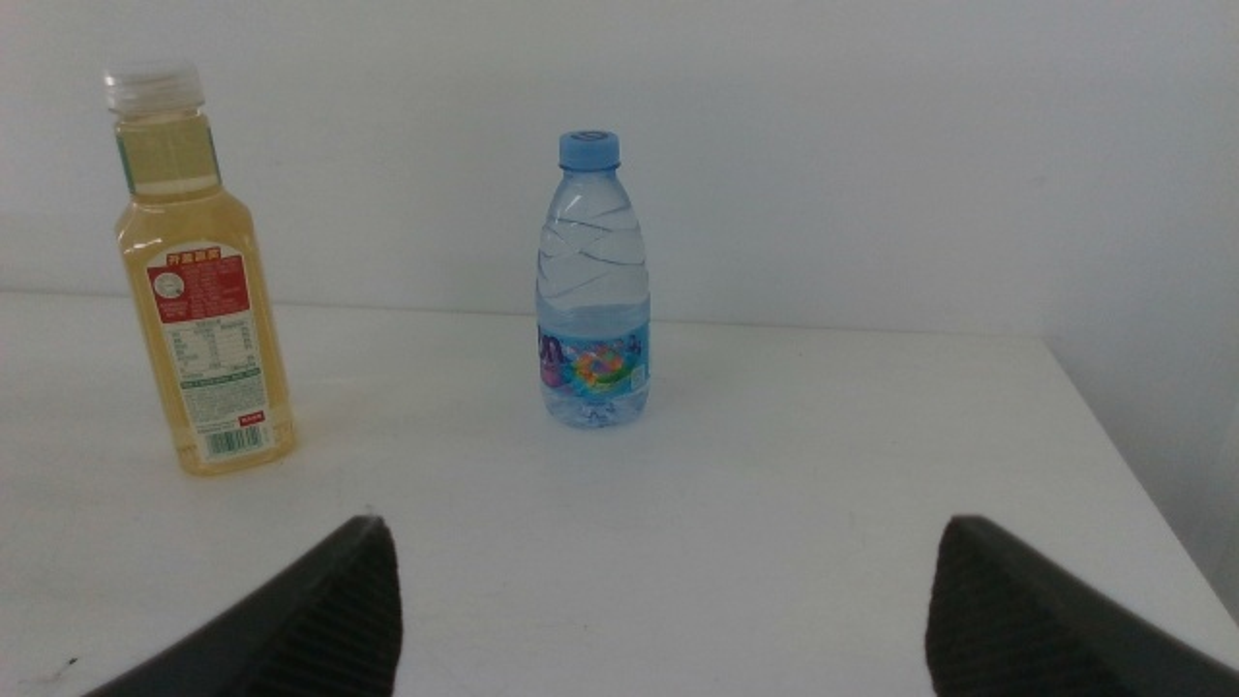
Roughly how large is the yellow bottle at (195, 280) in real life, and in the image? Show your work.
Physical size ~ 20.1 cm
Edge pixels: (151, 73), (236, 469)
Size in pixels = sqrt((236 - 151)**2 + (469 - 73)**2) = 405 px
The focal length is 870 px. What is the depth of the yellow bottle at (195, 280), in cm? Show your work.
Depth = focal length * physical size / size in pixels = 870 * 20.1 / 405 = 43.2 cm
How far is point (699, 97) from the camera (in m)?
0.573
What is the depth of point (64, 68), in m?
0.624
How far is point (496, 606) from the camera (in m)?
0.376
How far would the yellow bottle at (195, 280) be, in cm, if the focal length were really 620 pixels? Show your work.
Depth = focal length * physical size / size in pixels = 620 * 20.1 / 405 = 30.8 cm
